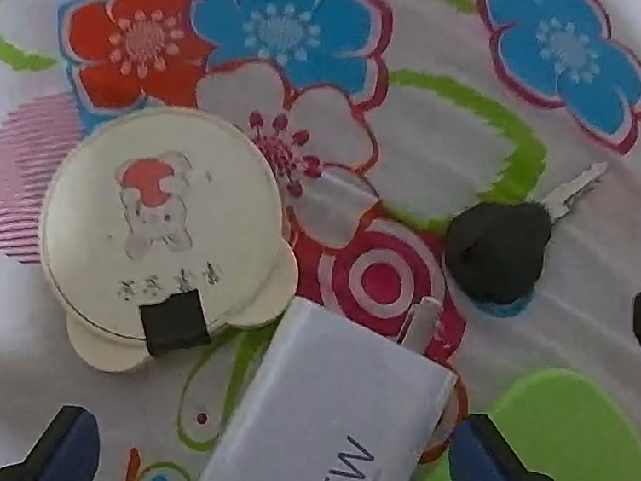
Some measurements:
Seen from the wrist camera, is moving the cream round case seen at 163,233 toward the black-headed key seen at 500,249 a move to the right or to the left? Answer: right
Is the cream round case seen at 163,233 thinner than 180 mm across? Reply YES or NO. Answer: YES
